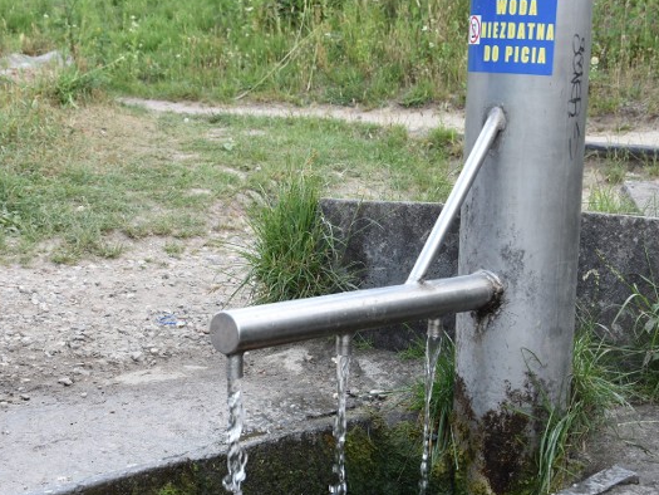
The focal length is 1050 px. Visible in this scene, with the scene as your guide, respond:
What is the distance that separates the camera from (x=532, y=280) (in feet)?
9.47

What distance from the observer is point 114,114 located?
6.68m

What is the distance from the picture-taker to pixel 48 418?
11.0ft

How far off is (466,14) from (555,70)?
535cm

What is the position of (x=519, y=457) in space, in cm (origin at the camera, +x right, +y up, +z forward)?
(55, -61, 303)

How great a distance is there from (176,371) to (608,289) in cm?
156

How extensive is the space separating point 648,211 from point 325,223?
4.39 feet

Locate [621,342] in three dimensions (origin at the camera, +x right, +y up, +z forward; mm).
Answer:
(1000, -324, 3571)

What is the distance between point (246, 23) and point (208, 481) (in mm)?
5931

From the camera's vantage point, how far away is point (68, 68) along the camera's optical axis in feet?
22.5

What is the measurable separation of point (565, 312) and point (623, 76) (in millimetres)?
4370

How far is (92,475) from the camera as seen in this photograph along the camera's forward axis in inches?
113

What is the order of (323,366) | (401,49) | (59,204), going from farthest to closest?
(401,49), (59,204), (323,366)

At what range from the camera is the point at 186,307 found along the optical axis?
435 centimetres

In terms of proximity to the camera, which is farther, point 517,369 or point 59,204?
point 59,204

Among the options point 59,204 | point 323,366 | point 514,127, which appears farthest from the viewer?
point 59,204

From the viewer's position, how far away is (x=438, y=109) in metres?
7.13

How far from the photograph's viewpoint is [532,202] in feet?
9.33

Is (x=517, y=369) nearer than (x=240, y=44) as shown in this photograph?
Yes

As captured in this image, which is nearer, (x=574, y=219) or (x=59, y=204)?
(x=574, y=219)

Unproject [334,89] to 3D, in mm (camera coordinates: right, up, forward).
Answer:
(36, 1132, 7558)

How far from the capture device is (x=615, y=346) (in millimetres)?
3571

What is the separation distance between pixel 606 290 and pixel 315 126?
342 centimetres
